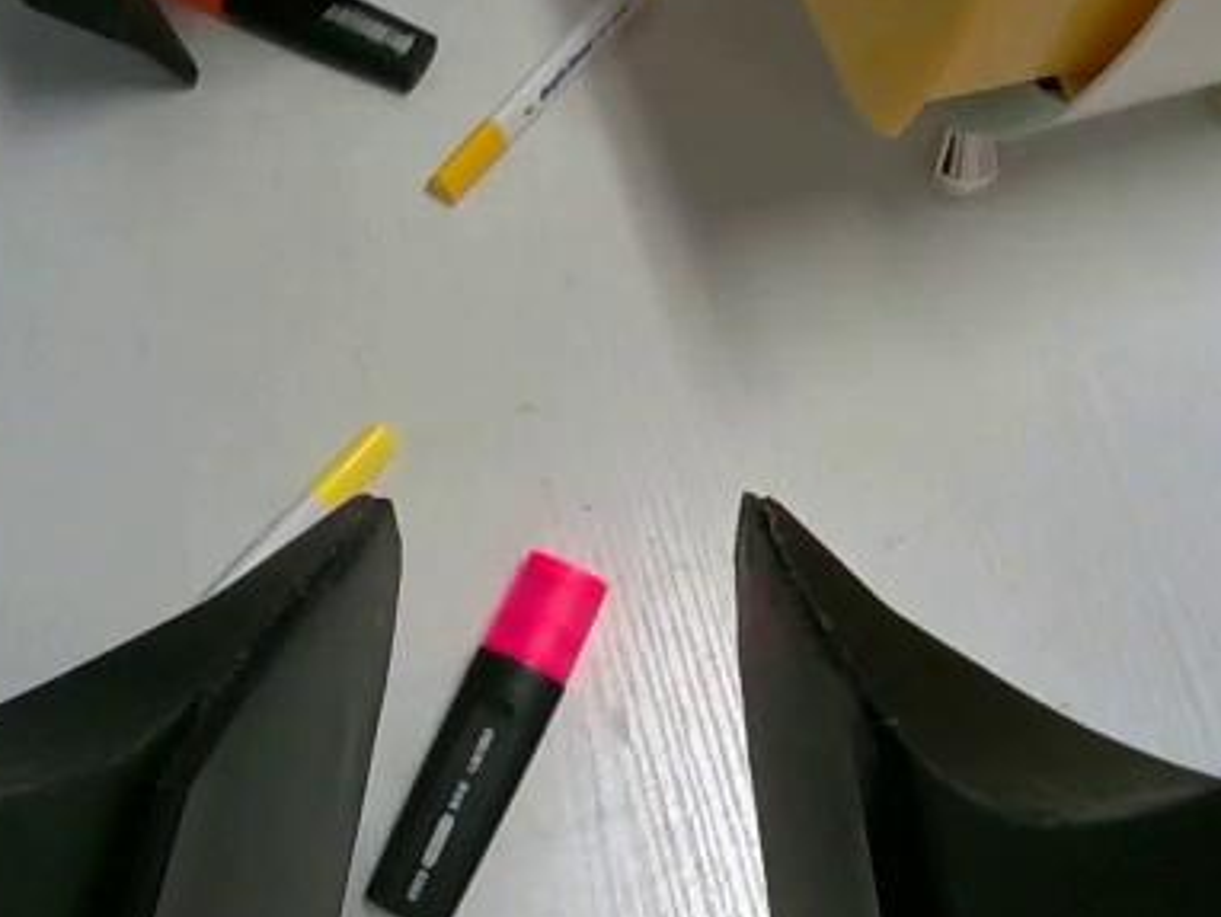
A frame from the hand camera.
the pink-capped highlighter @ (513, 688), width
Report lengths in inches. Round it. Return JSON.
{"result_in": 1}
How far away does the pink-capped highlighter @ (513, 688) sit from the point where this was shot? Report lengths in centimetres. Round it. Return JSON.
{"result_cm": 35}
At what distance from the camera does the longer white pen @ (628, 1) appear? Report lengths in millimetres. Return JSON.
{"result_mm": 468}
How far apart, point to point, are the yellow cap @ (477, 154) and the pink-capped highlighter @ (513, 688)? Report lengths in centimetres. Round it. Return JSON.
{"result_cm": 18}
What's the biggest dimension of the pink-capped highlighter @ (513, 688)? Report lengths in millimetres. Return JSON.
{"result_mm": 104}
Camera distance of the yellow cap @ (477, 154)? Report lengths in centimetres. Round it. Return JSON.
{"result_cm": 43}
